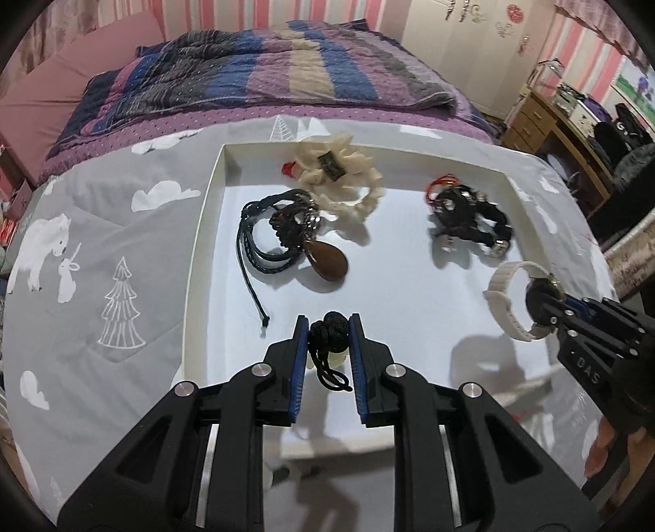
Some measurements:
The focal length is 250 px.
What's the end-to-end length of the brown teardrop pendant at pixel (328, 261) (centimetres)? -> That's around 4 cm.
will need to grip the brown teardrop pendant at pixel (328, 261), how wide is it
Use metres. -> Looks like 0.02 m.
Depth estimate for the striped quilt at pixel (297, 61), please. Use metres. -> Approximately 0.89 m.
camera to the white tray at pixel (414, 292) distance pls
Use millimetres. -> Depth: 193 mm.
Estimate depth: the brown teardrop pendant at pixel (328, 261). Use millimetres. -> It's 178 mm away.
